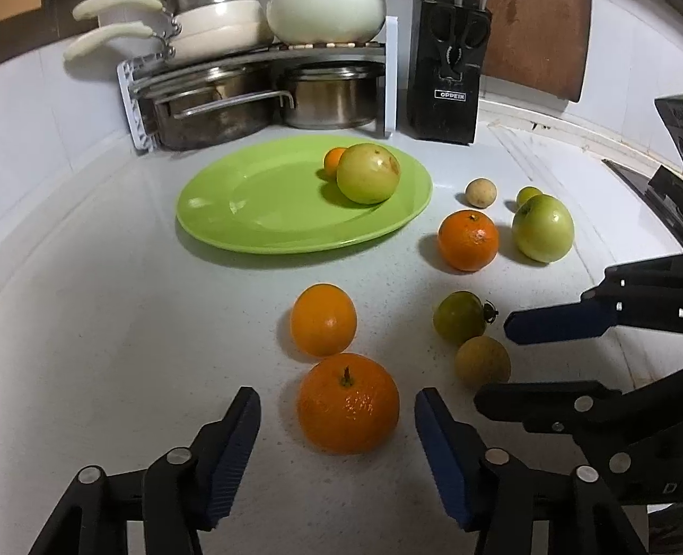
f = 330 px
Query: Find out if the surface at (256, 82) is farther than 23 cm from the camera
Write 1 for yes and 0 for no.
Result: 1
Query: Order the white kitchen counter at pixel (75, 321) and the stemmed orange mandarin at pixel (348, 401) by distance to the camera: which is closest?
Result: The stemmed orange mandarin.
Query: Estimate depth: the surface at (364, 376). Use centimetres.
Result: About 11.7 cm.
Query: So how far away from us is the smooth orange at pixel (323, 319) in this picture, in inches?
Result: About 5.8 in.
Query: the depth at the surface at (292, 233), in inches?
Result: About 9.0 in.
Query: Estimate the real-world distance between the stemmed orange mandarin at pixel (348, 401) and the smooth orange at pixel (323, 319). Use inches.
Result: About 1.8 in.
